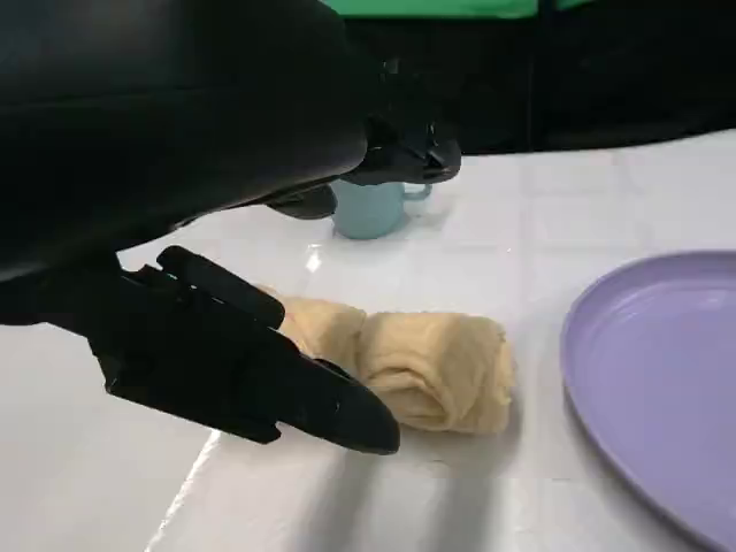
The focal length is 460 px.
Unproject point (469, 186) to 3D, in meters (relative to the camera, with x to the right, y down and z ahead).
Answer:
(0.097, -0.093, 0.460)

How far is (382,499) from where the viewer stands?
0.226 meters

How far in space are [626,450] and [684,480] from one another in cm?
2.5

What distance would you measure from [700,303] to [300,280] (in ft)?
0.935

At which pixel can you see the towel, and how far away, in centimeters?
[419, 366], 20.3 centimeters

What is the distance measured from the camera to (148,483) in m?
0.256

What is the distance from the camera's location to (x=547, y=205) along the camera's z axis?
0.410 metres

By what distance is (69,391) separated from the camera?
12.89 inches

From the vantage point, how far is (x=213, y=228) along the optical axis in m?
0.489

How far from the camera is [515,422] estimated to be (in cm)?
24.6

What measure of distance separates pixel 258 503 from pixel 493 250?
252 millimetres

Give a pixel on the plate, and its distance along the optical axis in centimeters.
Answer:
(662,380), 24.2 centimeters

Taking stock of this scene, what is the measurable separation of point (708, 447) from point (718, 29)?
674mm

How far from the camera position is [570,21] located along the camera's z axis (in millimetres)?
617

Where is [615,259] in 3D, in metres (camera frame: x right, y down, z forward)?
(0.180, -0.014, 0.335)

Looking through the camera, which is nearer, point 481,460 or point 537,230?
point 481,460

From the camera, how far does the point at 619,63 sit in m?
0.670

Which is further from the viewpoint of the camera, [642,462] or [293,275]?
[293,275]
